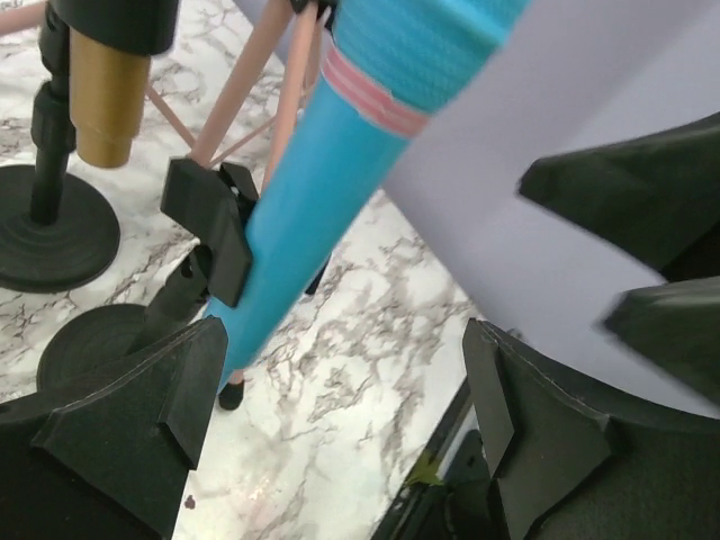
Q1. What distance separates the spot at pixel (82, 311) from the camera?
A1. Close to 13.3 in.

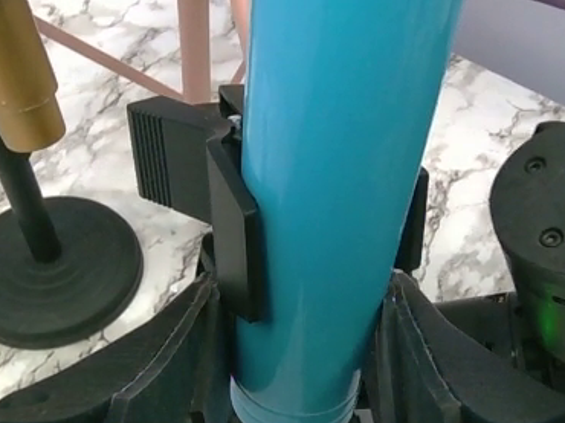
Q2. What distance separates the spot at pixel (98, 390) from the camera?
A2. Close to 3.1 in.

